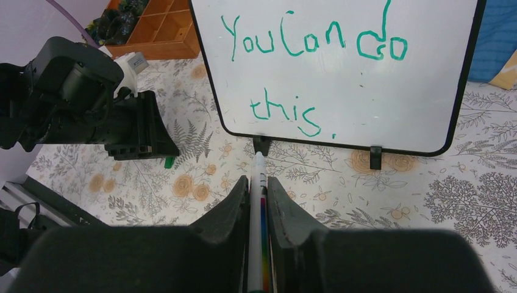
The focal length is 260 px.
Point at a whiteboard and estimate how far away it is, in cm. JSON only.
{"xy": [338, 72], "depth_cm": 28.5}
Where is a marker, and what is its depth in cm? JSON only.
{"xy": [259, 253], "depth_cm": 9.3}
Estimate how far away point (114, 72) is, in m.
0.290
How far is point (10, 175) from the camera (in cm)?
64.4
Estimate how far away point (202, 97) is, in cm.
50.1
